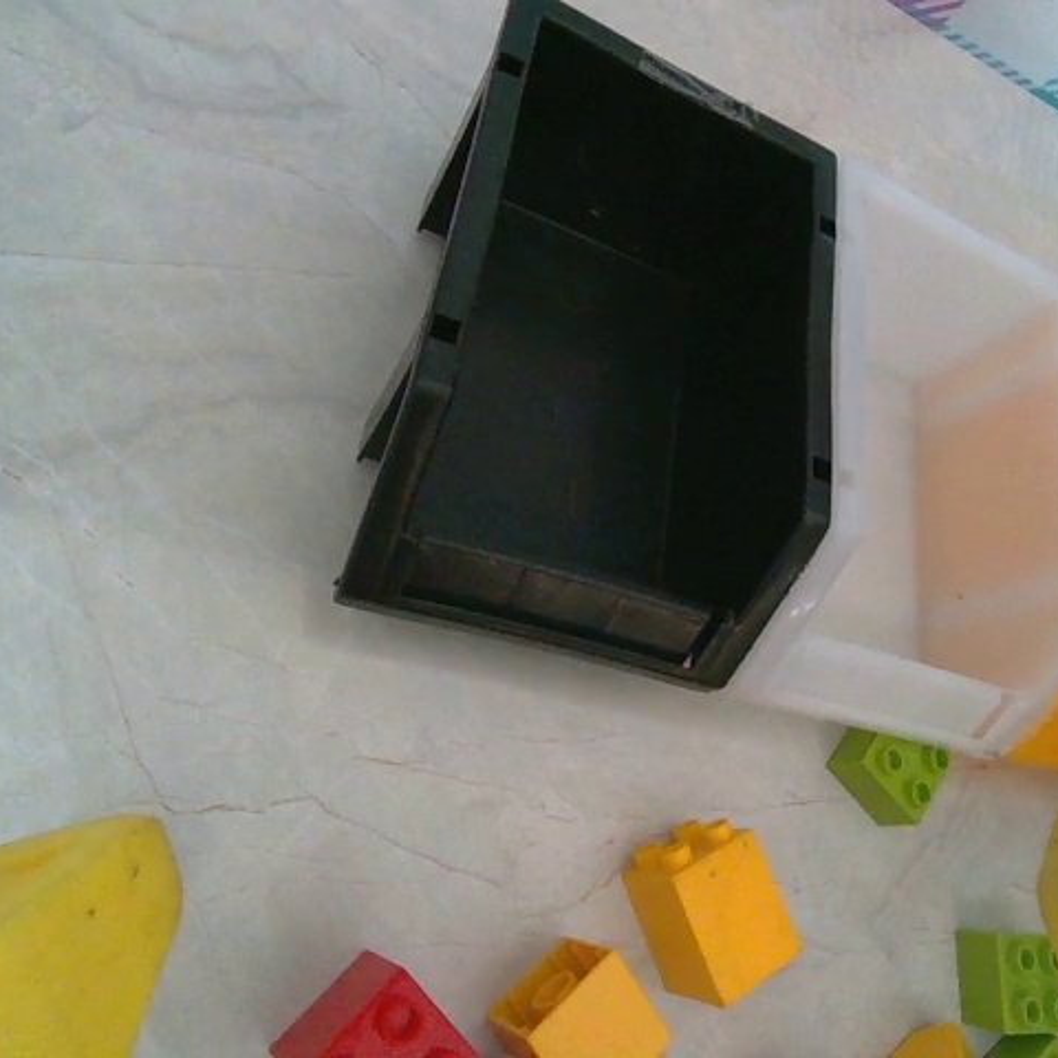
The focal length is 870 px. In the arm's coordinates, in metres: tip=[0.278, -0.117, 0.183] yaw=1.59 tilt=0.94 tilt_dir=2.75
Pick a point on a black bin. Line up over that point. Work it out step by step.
Black bin: at (591, 375)
Where the gripper would land: (307, 869)
Gap right in the image ≈ 0.079 m
Gap up in the image ≈ 0.167 m
Image right, in the arm's axes = (cos(yaw), sin(yaw)) = (cos(1.59), sin(1.59)) = (-0.019, 1.000)
Image up, in the arm's axes = (-sin(yaw), cos(yaw)) = (-1.000, -0.019)
Move = gap right * image right + gap up * image up = 0.079 * (-0.019, 1.000) + 0.167 * (-1.000, -0.019) = (-0.169, 0.076) m
Target = tip + move = (0.278, -0.117) + (-0.169, 0.076) = (0.109, -0.041) m
Distance to move = sqrt((-0.169)^2 + 0.076^2) = 0.185 m
Lined up already (within 0.02 m)? 0.185 >= 0.02, so no
